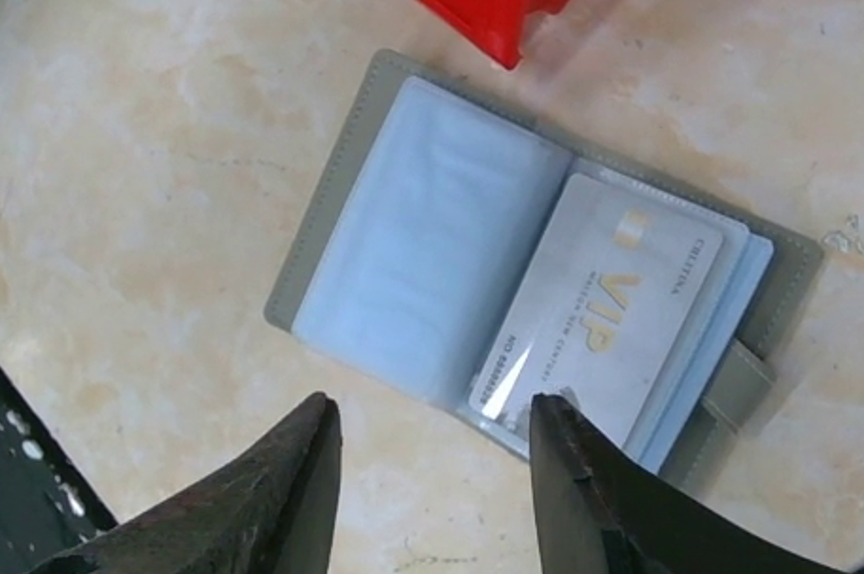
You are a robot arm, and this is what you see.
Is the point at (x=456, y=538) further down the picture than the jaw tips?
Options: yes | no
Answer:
yes
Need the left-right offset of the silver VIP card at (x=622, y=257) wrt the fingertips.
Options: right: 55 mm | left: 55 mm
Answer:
right: 55 mm
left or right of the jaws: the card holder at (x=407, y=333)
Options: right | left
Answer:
left
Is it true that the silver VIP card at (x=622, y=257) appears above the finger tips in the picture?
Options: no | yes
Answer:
yes
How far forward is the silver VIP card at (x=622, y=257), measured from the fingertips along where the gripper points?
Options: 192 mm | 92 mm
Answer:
92 mm
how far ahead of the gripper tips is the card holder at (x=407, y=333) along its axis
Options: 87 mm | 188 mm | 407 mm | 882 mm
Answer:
87 mm
